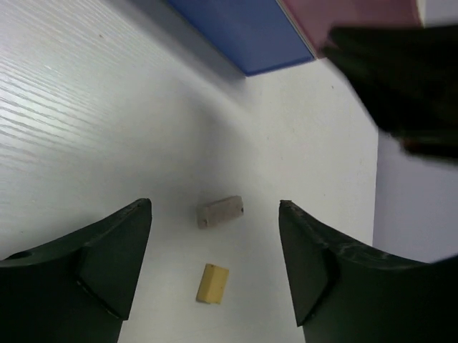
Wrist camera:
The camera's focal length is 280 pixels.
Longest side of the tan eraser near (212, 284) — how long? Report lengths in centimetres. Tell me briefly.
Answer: around 3.3 centimeters
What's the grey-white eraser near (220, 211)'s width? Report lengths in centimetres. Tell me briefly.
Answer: I'd say 2.2 centimeters.
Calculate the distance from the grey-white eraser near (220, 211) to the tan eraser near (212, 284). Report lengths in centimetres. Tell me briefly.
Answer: Close to 6.5 centimeters.
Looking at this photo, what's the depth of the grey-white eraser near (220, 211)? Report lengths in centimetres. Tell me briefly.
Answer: Roughly 26.3 centimeters from the viewpoint.
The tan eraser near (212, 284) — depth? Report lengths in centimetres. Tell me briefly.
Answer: Roughly 25.2 centimeters.
